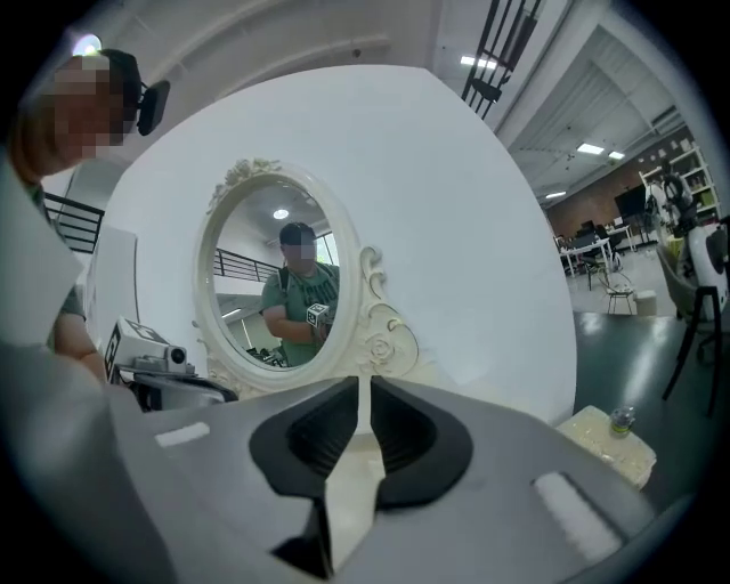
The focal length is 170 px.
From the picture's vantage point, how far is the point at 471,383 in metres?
0.35

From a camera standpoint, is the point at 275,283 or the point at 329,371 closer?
the point at 329,371

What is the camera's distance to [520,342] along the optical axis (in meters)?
0.35

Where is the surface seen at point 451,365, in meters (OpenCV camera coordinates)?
(0.199, 0.174, 0.358)

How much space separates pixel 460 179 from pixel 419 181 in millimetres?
124

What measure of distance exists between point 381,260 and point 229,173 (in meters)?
0.55

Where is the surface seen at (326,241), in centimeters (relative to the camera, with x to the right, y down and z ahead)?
(-9.3, -12.0, 40.5)

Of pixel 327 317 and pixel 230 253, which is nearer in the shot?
pixel 327 317

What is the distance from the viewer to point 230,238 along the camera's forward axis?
1.524 ft

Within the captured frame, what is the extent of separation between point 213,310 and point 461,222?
2.462 feet

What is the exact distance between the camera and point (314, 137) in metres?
0.42

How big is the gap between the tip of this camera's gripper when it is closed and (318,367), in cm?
31.3

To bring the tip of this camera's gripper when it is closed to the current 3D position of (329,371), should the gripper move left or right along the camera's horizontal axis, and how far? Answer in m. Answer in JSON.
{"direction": "left", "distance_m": 0.076}

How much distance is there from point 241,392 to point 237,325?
200mm

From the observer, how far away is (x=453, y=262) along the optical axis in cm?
37.5

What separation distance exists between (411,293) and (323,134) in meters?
0.54

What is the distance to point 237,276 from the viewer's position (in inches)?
18.07

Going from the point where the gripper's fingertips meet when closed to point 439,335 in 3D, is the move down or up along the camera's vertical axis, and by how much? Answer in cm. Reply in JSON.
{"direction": "down", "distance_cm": 4.9}

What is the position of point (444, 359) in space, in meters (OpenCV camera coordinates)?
(0.181, 0.158, 0.360)

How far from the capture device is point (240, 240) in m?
0.46

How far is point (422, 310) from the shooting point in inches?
14.54

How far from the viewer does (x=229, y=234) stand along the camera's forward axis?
0.47 m

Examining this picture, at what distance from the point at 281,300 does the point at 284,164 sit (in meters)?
0.39

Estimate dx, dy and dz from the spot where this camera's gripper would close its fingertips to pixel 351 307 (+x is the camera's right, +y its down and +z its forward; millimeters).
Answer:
(-22, -17, 266)

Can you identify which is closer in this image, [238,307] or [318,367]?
[318,367]
